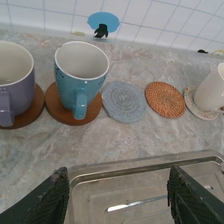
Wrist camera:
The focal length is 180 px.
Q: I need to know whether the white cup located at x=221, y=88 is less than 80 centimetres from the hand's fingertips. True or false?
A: true
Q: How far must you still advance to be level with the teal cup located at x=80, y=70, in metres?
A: 0.251 metres
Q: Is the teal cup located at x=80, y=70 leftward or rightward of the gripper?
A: left
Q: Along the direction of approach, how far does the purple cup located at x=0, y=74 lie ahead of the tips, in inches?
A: 9.0 inches
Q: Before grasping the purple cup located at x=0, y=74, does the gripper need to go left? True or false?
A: true
